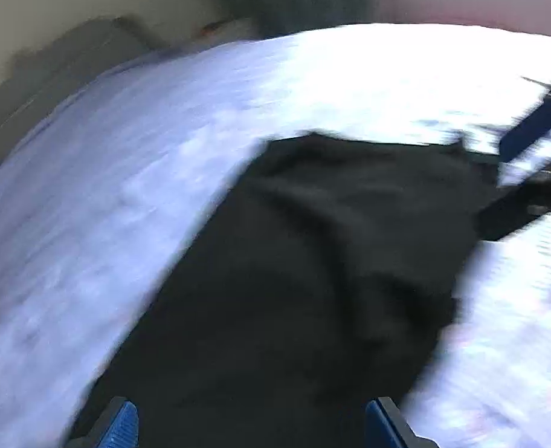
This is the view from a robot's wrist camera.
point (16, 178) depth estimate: 108 centimetres
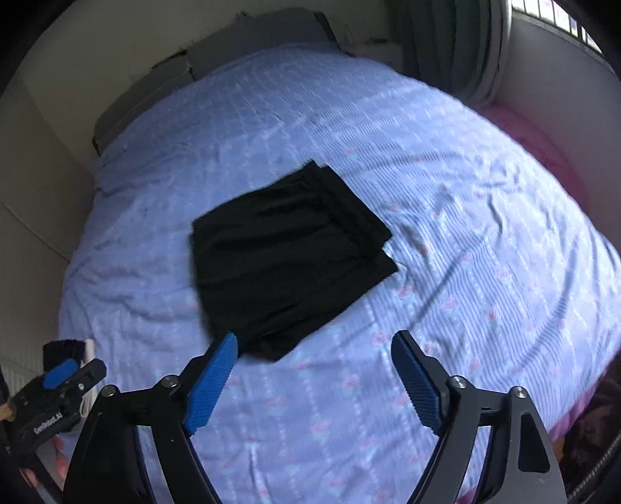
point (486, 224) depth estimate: 31 centimetres
